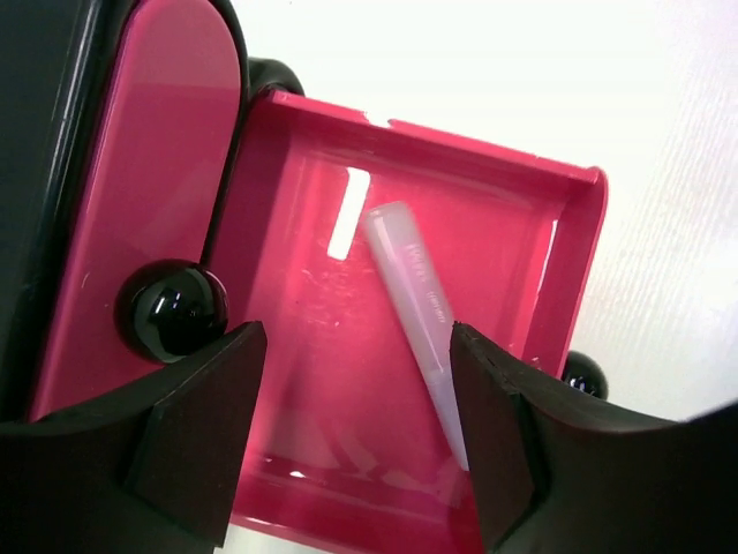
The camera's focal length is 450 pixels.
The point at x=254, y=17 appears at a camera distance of 297 mm.
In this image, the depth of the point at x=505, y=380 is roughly 94 mm.
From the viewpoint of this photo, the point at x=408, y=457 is 200 mm away.
